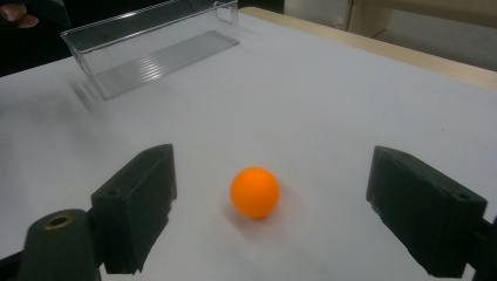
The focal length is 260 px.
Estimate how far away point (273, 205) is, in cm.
19.8
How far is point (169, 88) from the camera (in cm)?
37.3
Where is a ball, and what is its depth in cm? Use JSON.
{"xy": [254, 192], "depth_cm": 19.3}
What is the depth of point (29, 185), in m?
0.26
